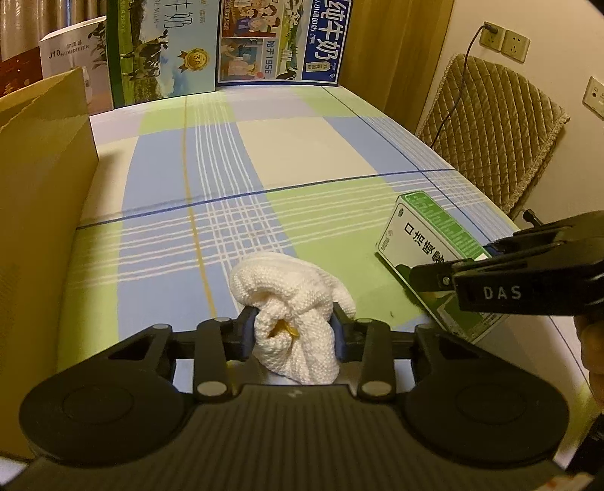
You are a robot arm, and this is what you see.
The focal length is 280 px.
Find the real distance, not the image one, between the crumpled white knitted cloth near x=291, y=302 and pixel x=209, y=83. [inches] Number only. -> 19.9
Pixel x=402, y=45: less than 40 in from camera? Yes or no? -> yes
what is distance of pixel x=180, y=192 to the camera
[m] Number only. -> 0.266
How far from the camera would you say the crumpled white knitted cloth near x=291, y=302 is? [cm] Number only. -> 12.4
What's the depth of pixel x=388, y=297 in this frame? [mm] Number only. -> 208
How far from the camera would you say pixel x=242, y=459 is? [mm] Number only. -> 39
